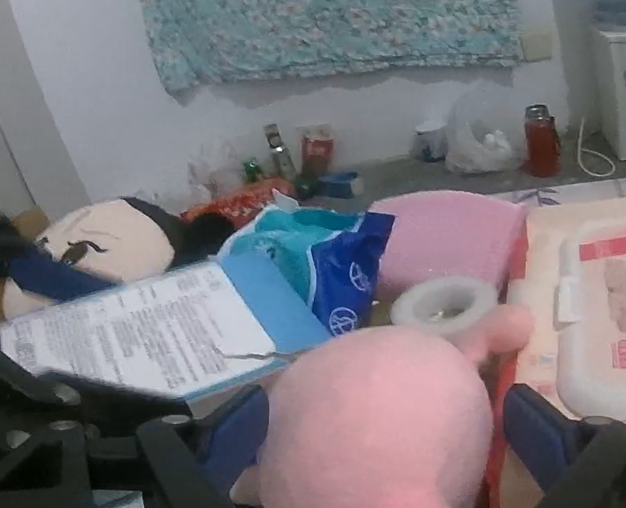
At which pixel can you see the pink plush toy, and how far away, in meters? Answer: 383,424, 0.142m
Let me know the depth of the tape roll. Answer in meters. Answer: 0.209
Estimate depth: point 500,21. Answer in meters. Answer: 1.220
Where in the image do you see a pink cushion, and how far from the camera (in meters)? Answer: 452,238, 0.274m
